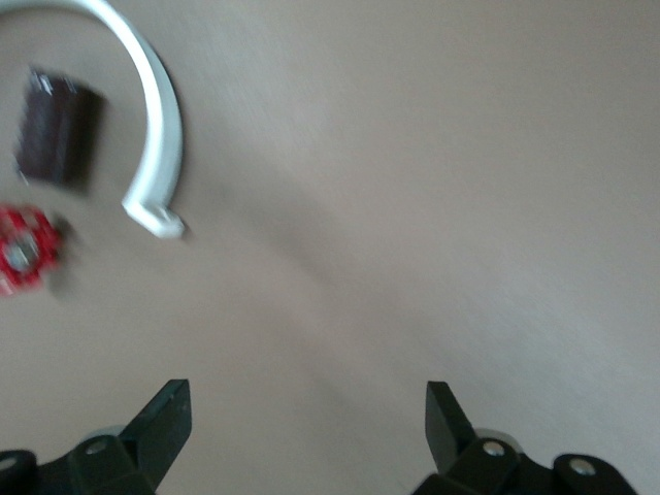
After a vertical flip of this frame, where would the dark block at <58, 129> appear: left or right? left
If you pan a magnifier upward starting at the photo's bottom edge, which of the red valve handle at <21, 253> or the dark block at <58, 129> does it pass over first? the red valve handle
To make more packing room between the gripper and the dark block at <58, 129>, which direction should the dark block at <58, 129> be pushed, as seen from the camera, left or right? left
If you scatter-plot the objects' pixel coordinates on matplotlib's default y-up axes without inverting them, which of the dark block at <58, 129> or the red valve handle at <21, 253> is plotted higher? the red valve handle
